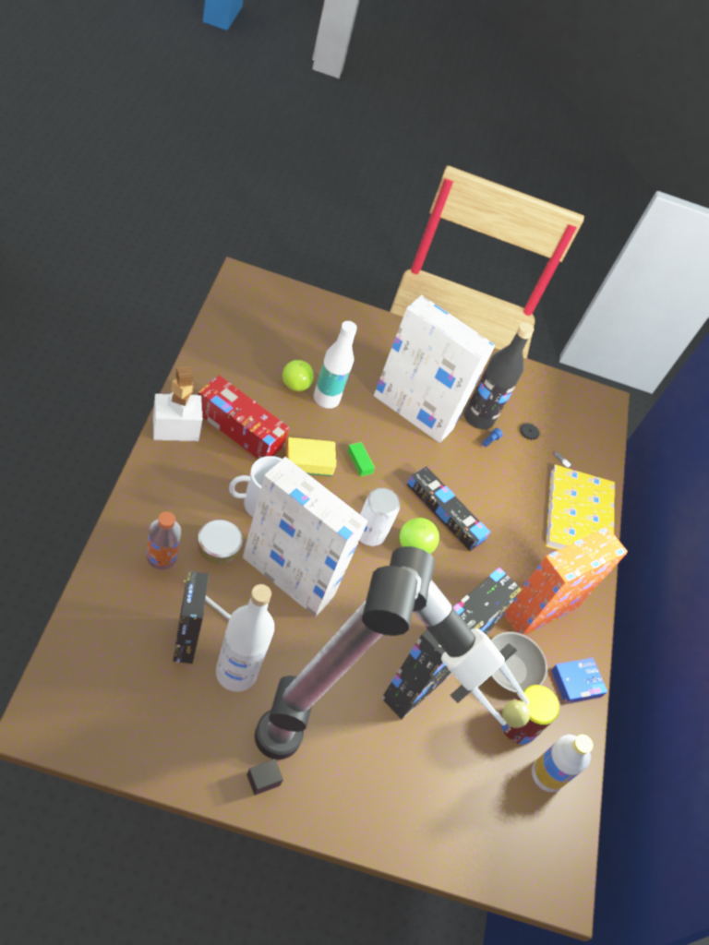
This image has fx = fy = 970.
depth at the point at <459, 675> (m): 1.39
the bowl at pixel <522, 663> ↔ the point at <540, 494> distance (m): 0.43
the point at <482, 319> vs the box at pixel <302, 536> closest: box at pixel <302, 536>
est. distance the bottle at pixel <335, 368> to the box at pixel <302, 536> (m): 0.49
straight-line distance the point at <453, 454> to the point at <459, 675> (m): 0.86
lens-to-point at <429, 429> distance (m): 2.18
